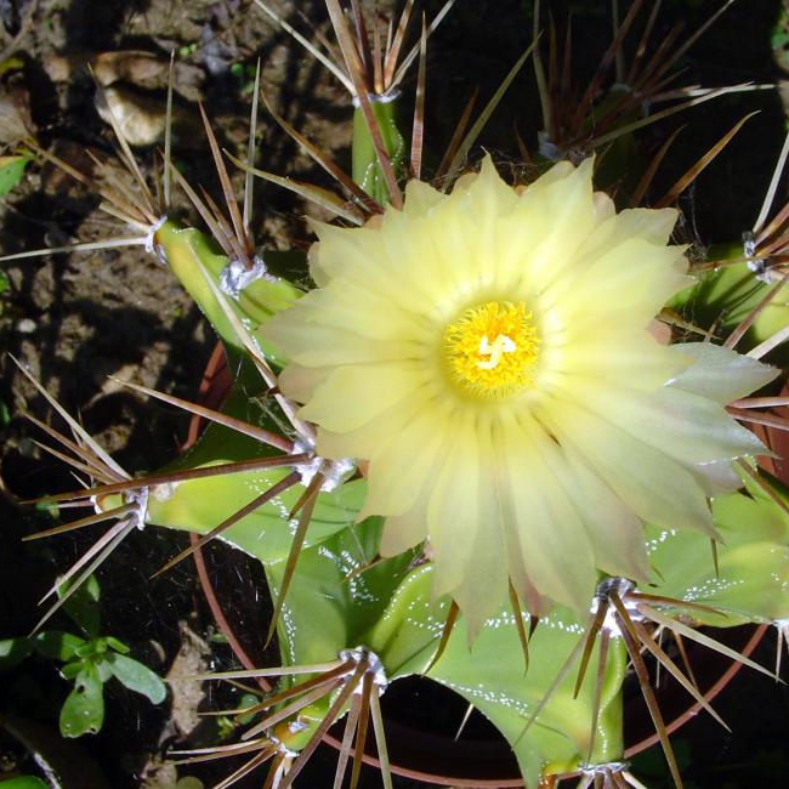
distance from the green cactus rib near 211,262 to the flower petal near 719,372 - 0.098 meters
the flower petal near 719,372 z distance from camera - 0.235 meters
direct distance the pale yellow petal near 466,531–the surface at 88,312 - 0.199 meters
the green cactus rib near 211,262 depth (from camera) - 0.275 meters
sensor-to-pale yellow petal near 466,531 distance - 0.233 meters
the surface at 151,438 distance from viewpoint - 0.392 meters
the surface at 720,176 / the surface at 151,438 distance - 0.166 meters
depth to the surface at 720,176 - 0.407 meters
